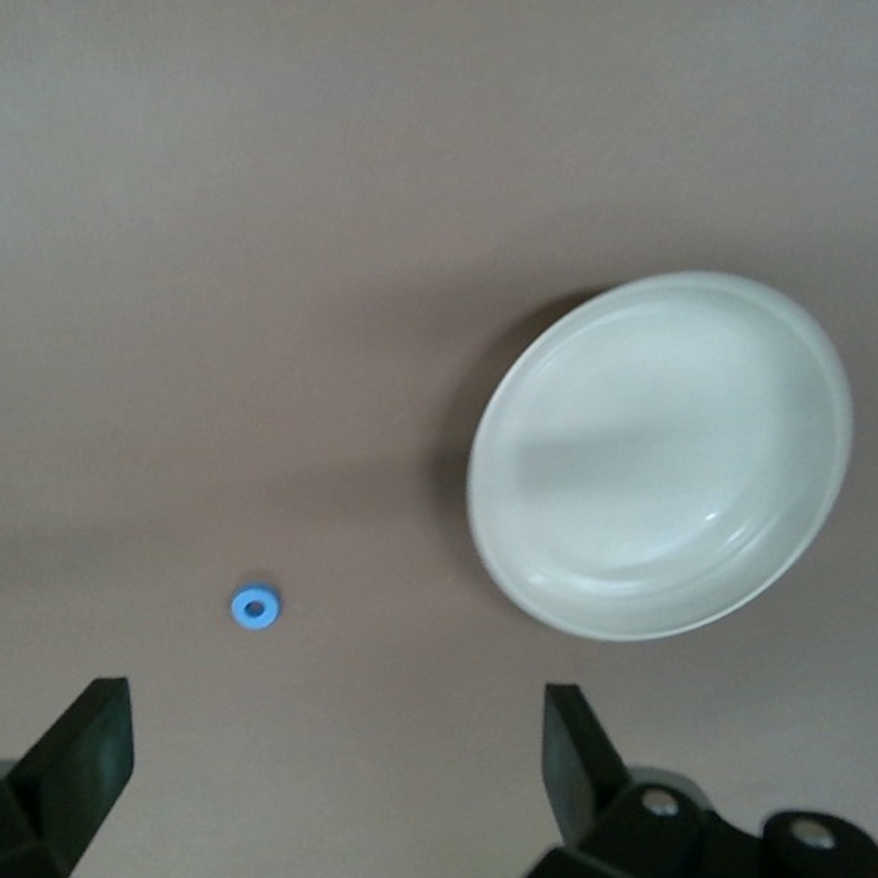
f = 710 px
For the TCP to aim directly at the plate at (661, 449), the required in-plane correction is 15.7 cm right and 3.1 cm up.
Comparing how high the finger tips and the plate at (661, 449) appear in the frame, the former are lower.
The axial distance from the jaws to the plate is 21.5 cm.
